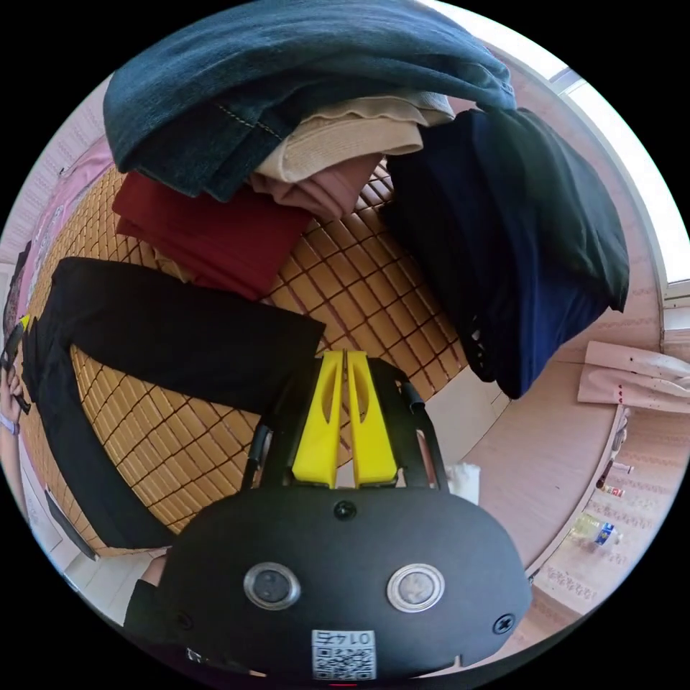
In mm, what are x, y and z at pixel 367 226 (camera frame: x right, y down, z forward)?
(26, -151, 216)

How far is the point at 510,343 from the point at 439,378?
0.377 feet

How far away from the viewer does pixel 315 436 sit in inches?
2.70

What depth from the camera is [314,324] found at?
20.4 centimetres

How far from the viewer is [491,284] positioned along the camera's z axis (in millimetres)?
122

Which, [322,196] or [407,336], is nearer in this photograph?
[322,196]

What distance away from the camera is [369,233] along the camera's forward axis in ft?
0.708

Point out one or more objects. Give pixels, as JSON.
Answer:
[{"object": "separate navy garment", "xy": [517, 237]}]

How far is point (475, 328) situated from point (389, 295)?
0.330 ft

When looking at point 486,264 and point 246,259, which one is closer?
point 486,264

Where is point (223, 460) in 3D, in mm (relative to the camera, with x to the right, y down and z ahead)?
(-153, 135, 200)

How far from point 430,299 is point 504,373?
12.5cm

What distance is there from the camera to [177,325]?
0.570ft

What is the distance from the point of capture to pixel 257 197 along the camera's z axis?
0.462 feet

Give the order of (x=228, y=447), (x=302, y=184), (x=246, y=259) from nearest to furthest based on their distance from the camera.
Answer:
(x=302, y=184) → (x=246, y=259) → (x=228, y=447)

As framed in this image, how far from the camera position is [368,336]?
21.5cm

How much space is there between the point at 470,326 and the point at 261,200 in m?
0.224

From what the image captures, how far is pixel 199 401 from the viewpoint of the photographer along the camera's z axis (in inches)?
7.74
